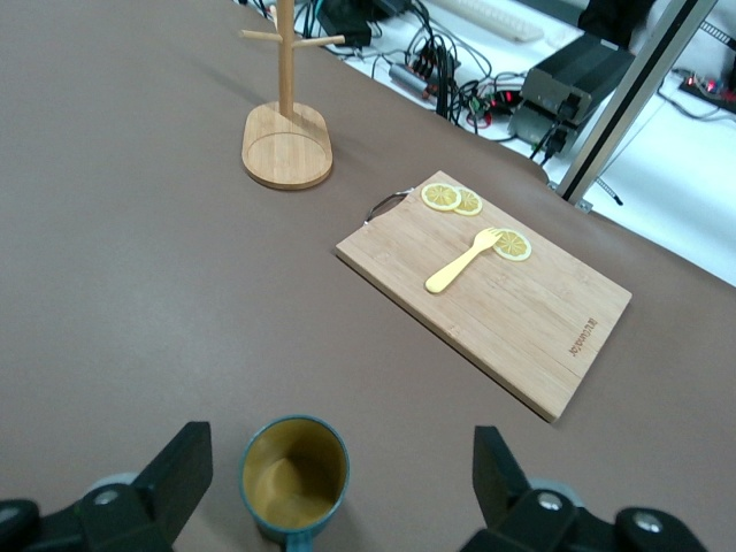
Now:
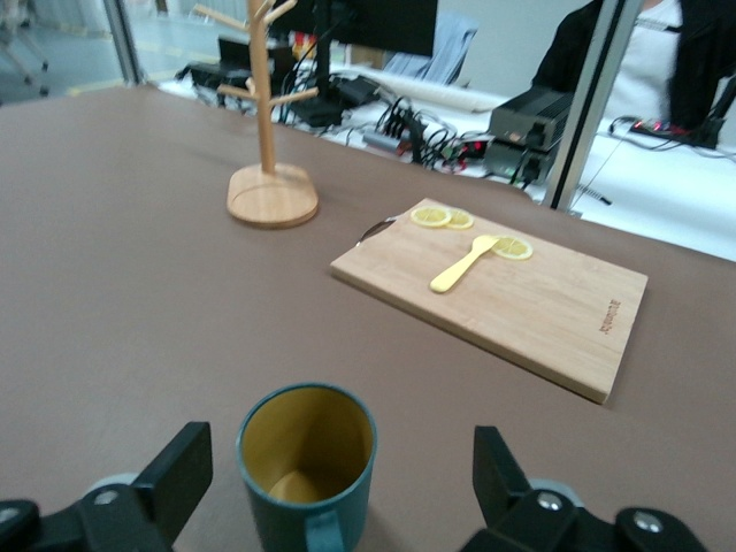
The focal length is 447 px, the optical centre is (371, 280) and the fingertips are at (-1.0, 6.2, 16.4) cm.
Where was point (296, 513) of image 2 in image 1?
[279, 533]
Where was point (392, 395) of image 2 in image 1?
[374, 394]
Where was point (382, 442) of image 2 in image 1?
[359, 438]
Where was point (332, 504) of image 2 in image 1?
[308, 529]
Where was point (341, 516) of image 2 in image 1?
[313, 532]
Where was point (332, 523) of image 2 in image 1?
[306, 540]
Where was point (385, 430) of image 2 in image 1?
[364, 428]
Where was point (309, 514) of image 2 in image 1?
[290, 534]
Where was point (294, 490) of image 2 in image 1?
[282, 474]
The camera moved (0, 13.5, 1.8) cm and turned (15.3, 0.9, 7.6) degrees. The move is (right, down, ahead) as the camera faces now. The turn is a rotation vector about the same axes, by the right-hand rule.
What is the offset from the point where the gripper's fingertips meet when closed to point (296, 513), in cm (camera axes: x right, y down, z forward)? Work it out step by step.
Match in image 1: (279, 533)
Lens distortion: small
Corrected for the turn = (279, 533) rotated by (-15.3, -0.9, -7.6) degrees = (301, 739)
Parallax in y = 739 - 513 = 226 px
Pixels from centre = 739 - 280 = 459 px
Depth = (focal length * move down - pixels from centre * move ahead) / parallax = (447 * 13.5 - 459 * 1.8) / 226 = (6034.5 - 826.2) / 226 = 5208.3 / 226 = 23.0 cm
Right of the camera = (x - centre x) * depth / focal length = (296 - 371) * 23.0 / 447 = -3.9 cm
Down from the camera = (y - centre y) * depth / focal length = (513 - 280) * 23.0 / 447 = 12.0 cm
From the fingertips = (right, down, depth) - fingertips = (-3.9, 12.0, 23.0) - (-1.0, 6.2, 16.4) = (-2.9, 5.8, 6.6) cm
Is that point where the fingertips would close? no
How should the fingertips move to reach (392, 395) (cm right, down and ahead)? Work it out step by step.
Match in image 1: (374, 394)
Lens distortion: small
Corrected for the turn = (374, 394) rotated by (-15.3, -0.9, -7.6) degrees = (392, 532)
Parallax in y = 532 - 395 = 137 px
Pixels from centre = 532 - 280 = 252 px
Depth = (focal length * move down - pixels from centre * move ahead) / parallax = (447 * 13.5 - 252 * 1.8) / 137 = (6034.5 - 453.6) / 137 = 5580.9 / 137 = 40.7 cm
Right of the camera = (x - centre x) * depth / focal length = (392 - 371) * 40.7 / 447 = 1.9 cm
Down from the camera = (y - centre y) * depth / focal length = (395 - 280) * 40.7 / 447 = 10.5 cm
From the fingertips = (right, down, depth) - fingertips = (1.9, 10.5, 40.7) - (-1.0, 6.2, 16.4) = (2.9, 4.3, 24.3) cm
Is that point where the fingertips would close? no
